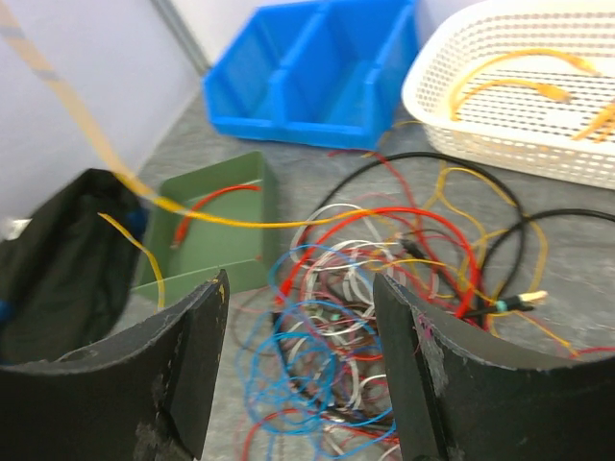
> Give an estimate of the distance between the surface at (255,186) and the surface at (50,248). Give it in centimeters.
30.6 centimeters
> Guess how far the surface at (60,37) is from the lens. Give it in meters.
0.649 meters
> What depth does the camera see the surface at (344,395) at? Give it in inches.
15.1 inches
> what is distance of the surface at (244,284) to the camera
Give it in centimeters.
49.0 centimeters
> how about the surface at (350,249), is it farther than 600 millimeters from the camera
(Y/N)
N
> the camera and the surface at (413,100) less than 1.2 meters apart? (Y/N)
Y
